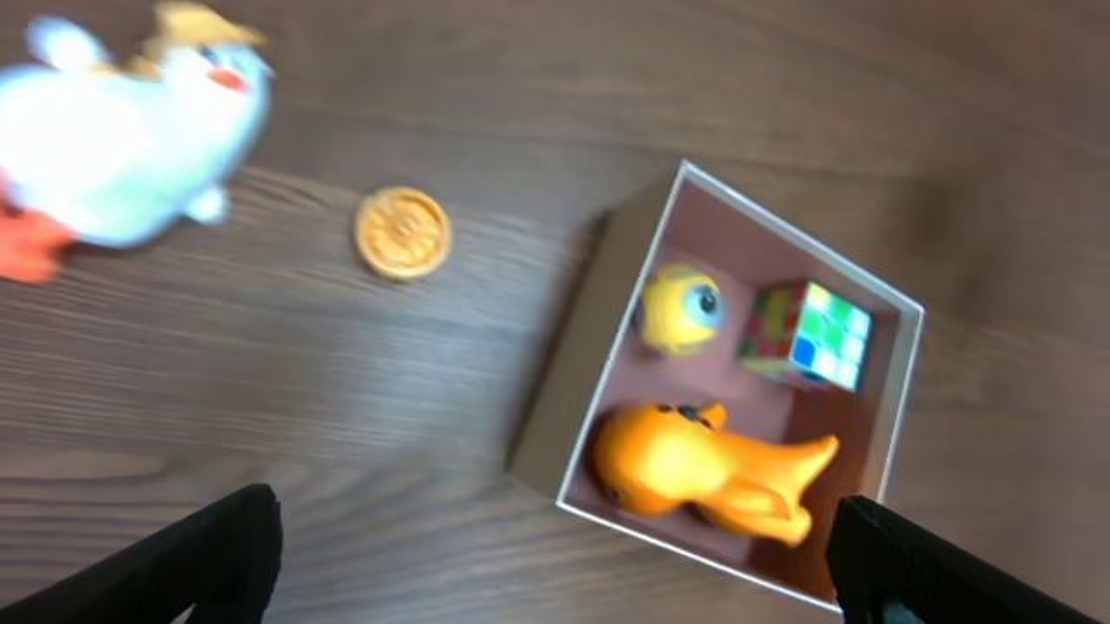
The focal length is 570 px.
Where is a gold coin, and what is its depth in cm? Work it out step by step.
Location: (403, 233)
Opposite edges: (354, 234), (451, 234)
Size in the image = 451 - 354 = 97 px
Actual size ≈ 5.3 cm
Depth = focal length · actual size / size in the image = 570 · 5.3 / 97 = 31.1 cm
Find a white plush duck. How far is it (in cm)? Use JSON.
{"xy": [120, 129], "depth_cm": 24.0}
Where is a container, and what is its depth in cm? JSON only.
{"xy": [746, 243], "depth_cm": 35.6}
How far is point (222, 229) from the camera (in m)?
0.307
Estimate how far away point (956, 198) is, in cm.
51.1
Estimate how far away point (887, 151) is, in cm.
48.7
